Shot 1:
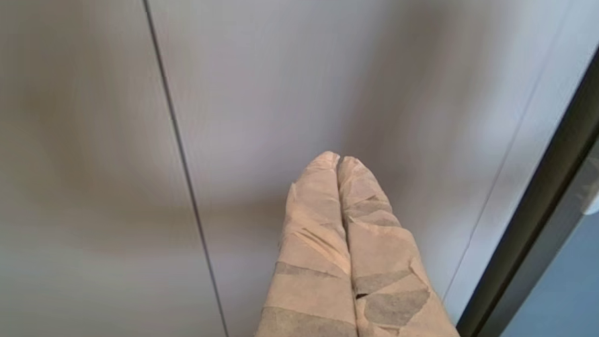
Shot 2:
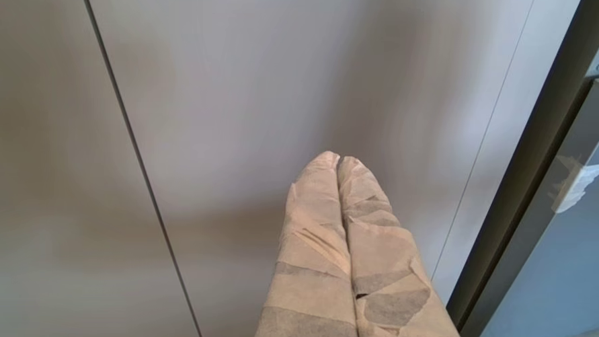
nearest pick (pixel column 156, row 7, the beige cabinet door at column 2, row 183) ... Pixel column 156, row 7.
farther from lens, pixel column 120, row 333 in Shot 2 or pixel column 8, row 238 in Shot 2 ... Pixel column 120, row 333 in Shot 2.
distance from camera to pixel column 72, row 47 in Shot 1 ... 15.2 inches.
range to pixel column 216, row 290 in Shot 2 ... 25.7 inches.
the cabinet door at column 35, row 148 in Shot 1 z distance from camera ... 17.4 inches.
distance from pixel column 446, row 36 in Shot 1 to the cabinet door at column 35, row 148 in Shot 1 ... 17.2 inches.
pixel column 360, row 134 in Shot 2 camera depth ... 20.7 inches.
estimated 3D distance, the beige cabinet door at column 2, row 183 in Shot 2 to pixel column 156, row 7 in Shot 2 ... 9.3 inches.
